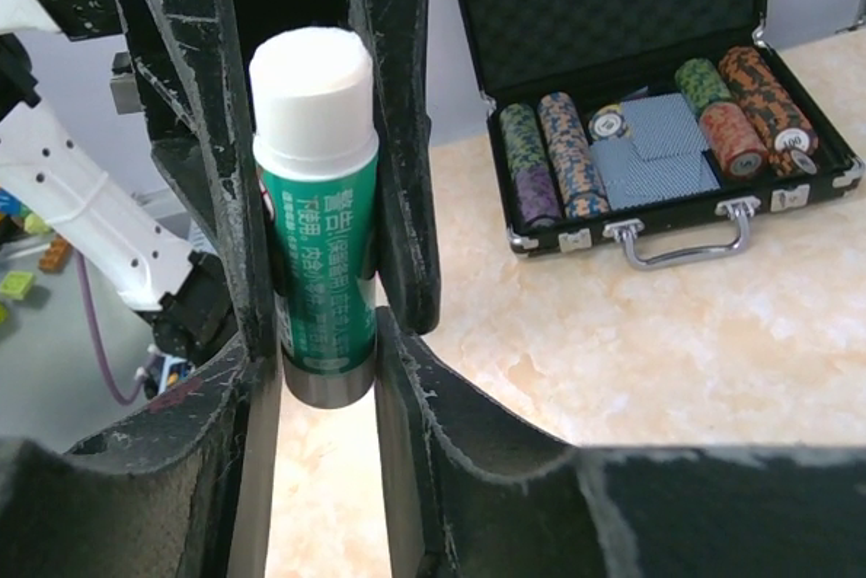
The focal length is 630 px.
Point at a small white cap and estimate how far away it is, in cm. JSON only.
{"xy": [312, 79], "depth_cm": 8.1}
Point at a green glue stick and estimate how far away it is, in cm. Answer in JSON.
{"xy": [316, 141], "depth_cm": 8.6}
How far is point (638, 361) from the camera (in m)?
0.52
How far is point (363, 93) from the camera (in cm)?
8.5
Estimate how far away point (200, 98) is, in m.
0.10
